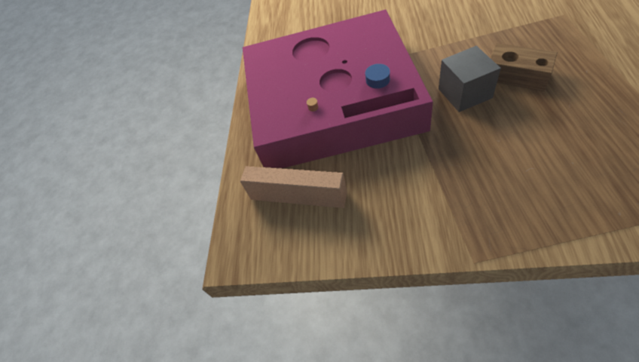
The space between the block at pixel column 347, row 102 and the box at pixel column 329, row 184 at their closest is 1.7 cm.
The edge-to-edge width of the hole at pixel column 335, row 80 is 3.7 cm.
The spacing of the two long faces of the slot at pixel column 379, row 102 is 1.8 cm.
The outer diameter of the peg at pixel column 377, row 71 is 2.7 cm.
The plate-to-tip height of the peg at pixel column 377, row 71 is 1.1 cm.
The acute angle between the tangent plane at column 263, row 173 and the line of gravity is 90 deg.
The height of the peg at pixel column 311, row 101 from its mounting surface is 0.9 cm.
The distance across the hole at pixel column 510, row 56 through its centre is 1.8 cm.
